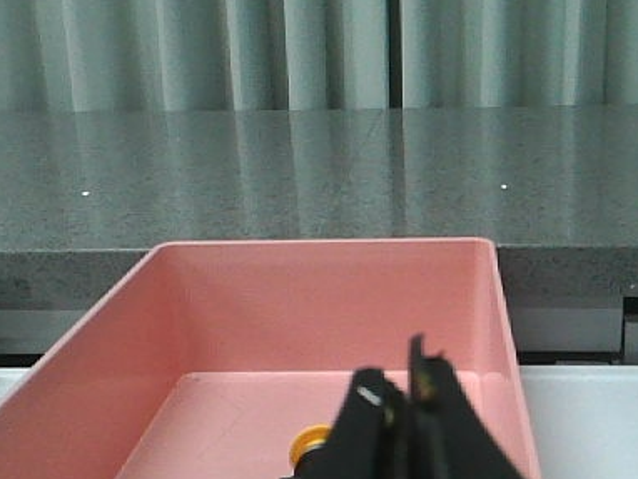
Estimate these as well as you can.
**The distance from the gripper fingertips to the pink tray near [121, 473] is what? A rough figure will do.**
roughly 43 cm

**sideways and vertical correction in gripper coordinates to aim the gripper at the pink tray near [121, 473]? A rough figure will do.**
left: 16 cm; down: 25 cm

